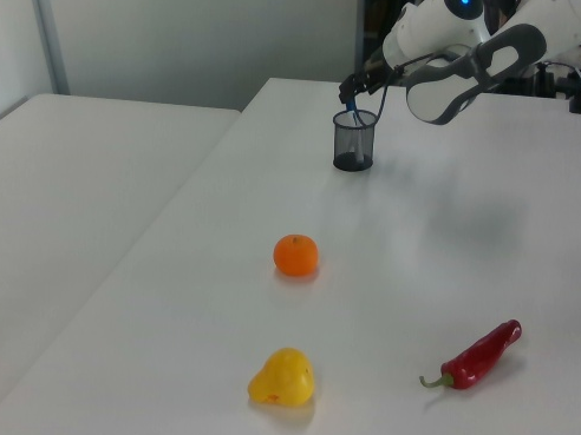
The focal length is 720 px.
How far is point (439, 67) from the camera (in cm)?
114.1
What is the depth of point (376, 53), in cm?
132.7
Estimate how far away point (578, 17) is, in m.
0.962
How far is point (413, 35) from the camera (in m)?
1.205
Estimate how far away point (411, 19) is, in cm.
120.5
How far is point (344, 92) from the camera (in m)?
1.395
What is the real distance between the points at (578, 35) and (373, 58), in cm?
41.0
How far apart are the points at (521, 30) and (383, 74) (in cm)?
34.3
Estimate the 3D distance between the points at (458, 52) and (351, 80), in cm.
23.5
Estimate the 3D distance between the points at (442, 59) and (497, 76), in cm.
12.7
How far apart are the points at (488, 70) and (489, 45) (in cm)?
3.6
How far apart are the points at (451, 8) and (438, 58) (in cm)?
7.9
